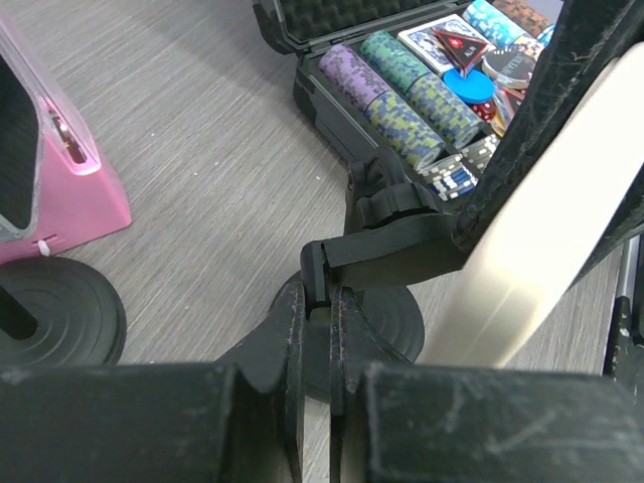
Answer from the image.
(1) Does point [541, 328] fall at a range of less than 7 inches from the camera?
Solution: No.
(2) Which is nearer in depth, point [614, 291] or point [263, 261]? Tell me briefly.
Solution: Comparing point [614, 291] with point [263, 261], the nearer to the camera is point [263, 261].
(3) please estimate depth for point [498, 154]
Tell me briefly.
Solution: The distance from the camera to point [498, 154] is 3.8 inches.
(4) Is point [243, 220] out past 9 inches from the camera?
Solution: Yes.
